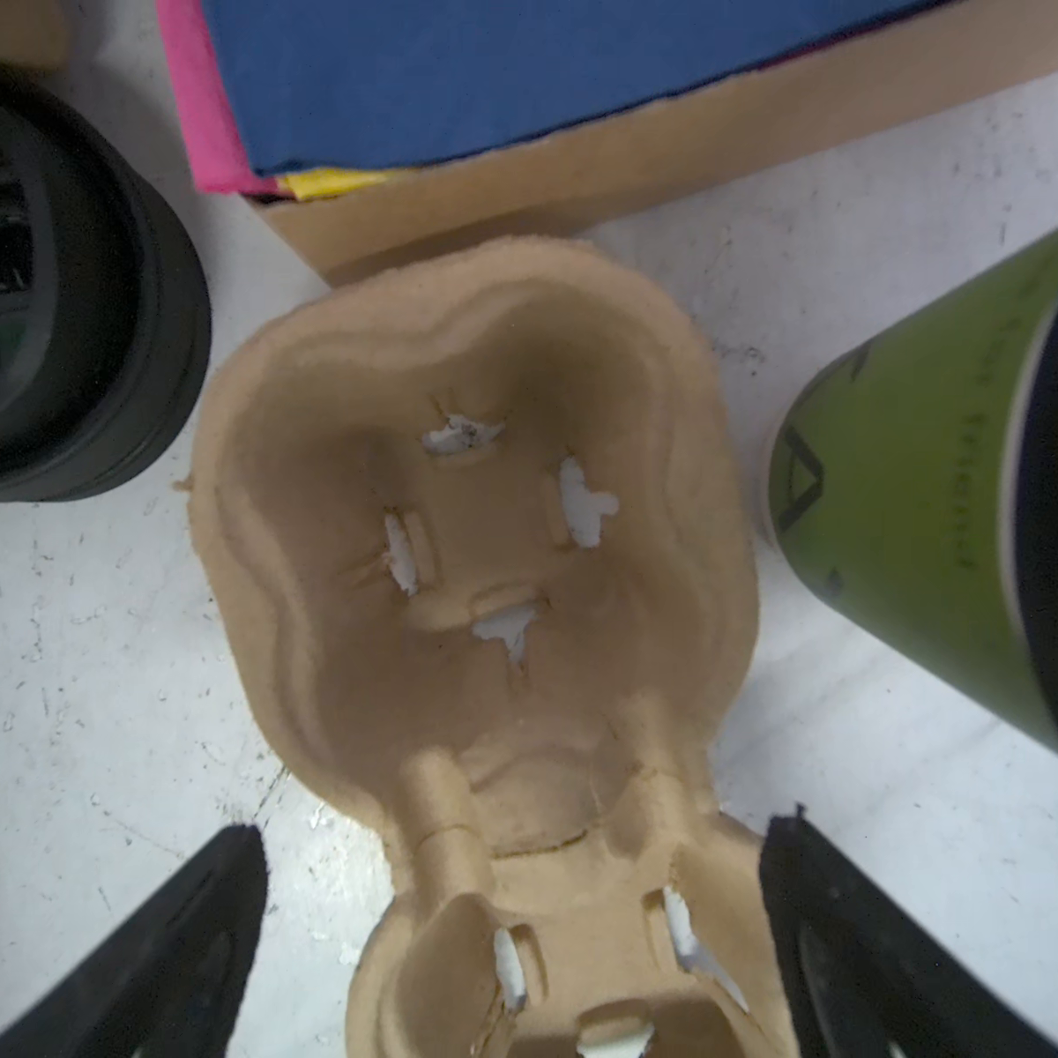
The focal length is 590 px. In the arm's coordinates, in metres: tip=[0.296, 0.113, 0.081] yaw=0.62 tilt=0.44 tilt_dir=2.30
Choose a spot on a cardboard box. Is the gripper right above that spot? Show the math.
Cardboard box: pixel (967, 49)
Going straight down, the gripper lands at: (523, 708)
Offset right in the image ~ 0.091 m
Offset up in the image ~ 0.141 m
Image right, in the arm's axes = (cos(yaw), sin(yaw)) = (cos(0.62), sin(0.62)) = (0.814, 0.581)
Image up, in the arm's axes = (-sin(yaw), cos(yaw)) = (-0.581, 0.814)
Move = offset right * image right + offset up * image up = 0.091 * (0.814, 0.581) + 0.141 * (-0.581, 0.814) = (-0.008, 0.168) m
Target = tip + move = (0.296, 0.113) + (-0.008, 0.168) = (0.288, 0.281) m
Length of the move = sqrt((-0.008)**2 + 0.168**2) = 0.168 m
Lined up (within 0.02 m)? 0.168 >= 0.02, so no
